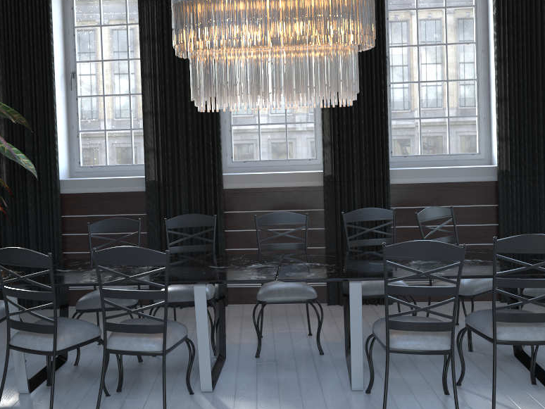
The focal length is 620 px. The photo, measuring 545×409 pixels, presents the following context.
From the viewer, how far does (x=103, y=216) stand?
5886 mm

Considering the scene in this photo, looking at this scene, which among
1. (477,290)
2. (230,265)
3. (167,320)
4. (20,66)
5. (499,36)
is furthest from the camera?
(20,66)

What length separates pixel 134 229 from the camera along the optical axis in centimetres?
469

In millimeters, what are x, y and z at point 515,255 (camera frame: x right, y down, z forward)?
(1546, 325, 4016)

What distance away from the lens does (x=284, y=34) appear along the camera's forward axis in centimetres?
363

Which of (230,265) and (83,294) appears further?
(83,294)

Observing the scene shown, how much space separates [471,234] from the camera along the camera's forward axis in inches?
222

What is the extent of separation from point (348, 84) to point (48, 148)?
3.26 m

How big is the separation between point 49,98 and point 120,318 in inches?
83.8

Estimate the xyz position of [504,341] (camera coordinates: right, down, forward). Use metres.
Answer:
(1.21, 0.71, 3.31)

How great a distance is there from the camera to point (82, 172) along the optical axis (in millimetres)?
6213

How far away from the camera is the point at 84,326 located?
11.9 feet

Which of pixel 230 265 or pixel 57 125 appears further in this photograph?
pixel 57 125

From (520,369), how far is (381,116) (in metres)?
2.46

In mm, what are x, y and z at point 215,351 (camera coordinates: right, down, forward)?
(-395, 1021, 4409)

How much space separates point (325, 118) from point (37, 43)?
109 inches

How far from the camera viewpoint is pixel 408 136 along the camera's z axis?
5.95m

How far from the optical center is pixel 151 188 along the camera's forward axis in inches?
227

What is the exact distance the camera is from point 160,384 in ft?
12.9

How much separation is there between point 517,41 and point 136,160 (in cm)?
372

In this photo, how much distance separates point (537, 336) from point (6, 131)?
4.82 meters

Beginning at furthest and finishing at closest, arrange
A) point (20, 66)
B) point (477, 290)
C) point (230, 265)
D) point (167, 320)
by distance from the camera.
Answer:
point (20, 66) → point (477, 290) → point (230, 265) → point (167, 320)
